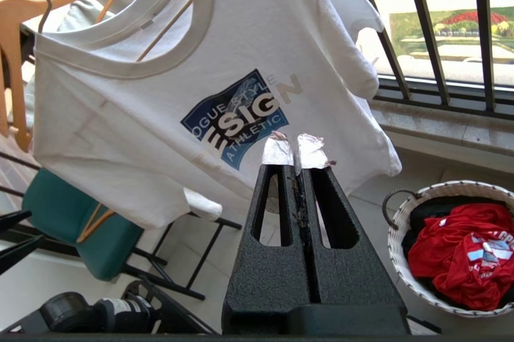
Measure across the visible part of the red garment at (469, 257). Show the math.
True size ≈ 28.5 cm
Edges: (446, 295), (502, 206)
Apparent size = √((502 - 446)² + (295 - 206)²) = 105 px
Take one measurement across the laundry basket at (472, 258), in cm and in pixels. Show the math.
True size ≈ 35.3 cm
Edges: (460, 181), (481, 316)
Apparent size = √((481 - 460)² + (316 - 181)²) = 137 px
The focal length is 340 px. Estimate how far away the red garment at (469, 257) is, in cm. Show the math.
Depth = focal length · true size / apparent size = 340 · 28.5 / 105 = 92.3 cm
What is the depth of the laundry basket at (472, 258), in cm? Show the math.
Depth = focal length · true size / apparent size = 340 · 35.3 / 137 = 87.6 cm
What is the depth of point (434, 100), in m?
1.085
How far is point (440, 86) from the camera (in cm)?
101.4
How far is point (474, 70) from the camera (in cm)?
101.5
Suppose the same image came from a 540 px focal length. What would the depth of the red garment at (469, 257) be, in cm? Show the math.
Depth = focal length · true size / apparent size = 540 · 28.5 / 105 = 146.6 cm
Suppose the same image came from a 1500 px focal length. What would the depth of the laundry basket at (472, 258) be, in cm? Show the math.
Depth = focal length · true size / apparent size = 1500 · 35.3 / 137 = 386.5 cm
